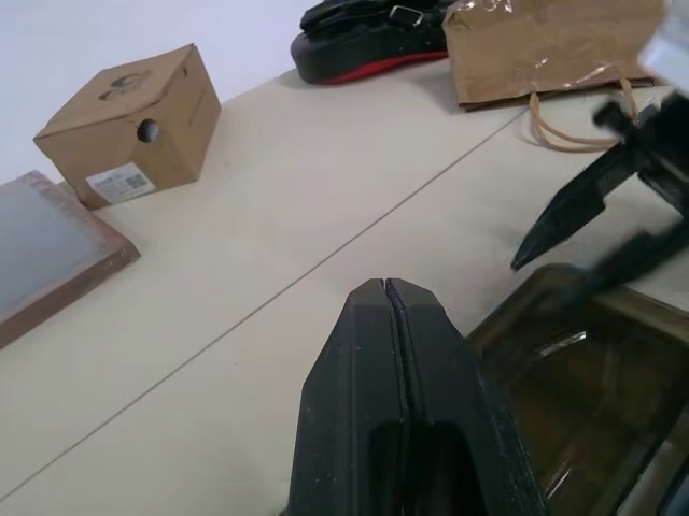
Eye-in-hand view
the spot at (x=224, y=137) depth estimate: 0.50 m
lens-to-spot at (x=546, y=61) distance: 0.38 m
foreground pick, the spot at (x=307, y=435) vs the spot at (x=586, y=429): the spot at (x=307, y=435)
camera-nearest of the spot at (x=144, y=217) and the spot at (x=188, y=401): the spot at (x=188, y=401)
the spot at (x=628, y=398) camera depth: 0.17 m
distance from the spot at (x=224, y=137) to the spot at (x=307, y=435): 0.49 m
